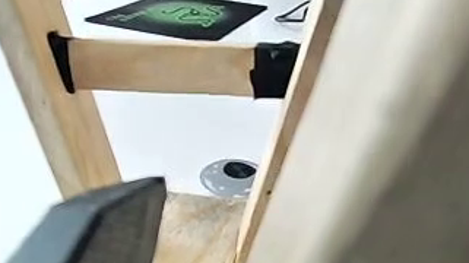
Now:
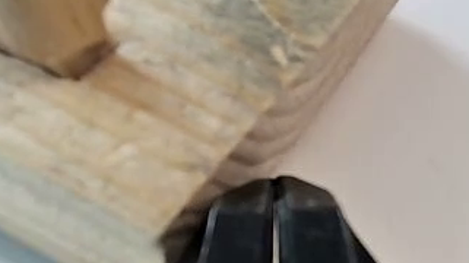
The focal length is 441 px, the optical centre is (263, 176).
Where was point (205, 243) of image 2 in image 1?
on the gripper
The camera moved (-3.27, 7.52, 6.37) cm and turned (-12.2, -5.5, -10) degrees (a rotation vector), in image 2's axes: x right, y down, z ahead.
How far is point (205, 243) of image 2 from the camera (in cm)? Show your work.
Match in image 1: it moves with the camera, so can't triangulate
Depth by eye ≈ 6.9 cm
